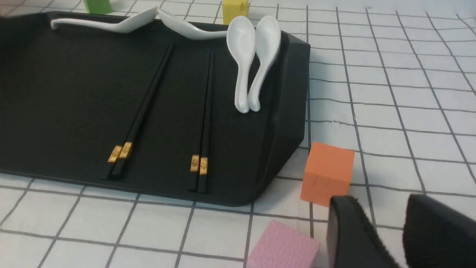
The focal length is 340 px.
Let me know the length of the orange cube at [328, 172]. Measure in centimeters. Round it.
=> 5 cm
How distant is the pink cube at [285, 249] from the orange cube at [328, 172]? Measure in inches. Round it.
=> 3 in
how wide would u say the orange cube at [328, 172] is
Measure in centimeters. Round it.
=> 3 cm
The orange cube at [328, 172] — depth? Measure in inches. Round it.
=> 10 in
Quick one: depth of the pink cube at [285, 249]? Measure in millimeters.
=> 209 mm
